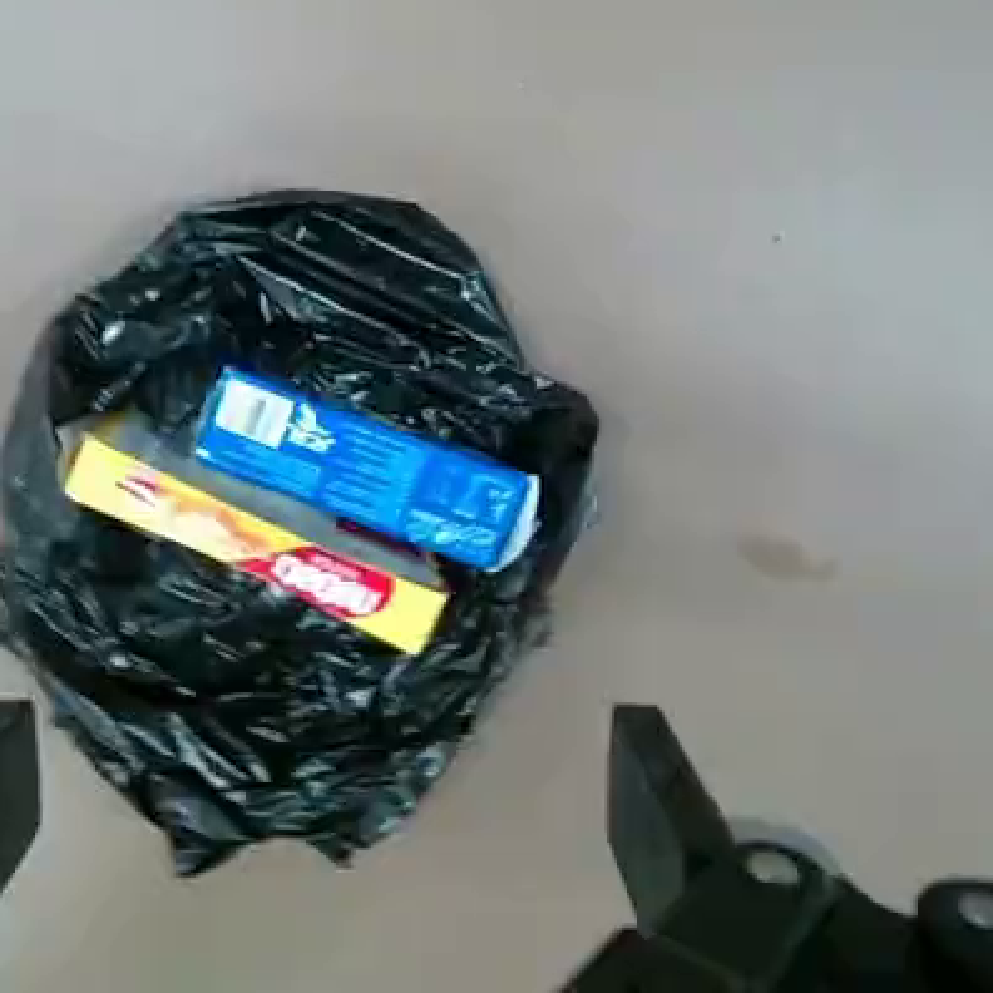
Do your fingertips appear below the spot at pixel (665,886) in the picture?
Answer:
Nope.
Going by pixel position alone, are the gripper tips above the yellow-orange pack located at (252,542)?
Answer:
Nope.
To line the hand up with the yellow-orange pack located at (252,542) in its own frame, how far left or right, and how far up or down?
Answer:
Go 0.061 m left and 0.060 m down.
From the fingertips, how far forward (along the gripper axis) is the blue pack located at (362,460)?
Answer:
About 0.359 m.
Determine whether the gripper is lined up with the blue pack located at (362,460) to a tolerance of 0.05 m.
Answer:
yep
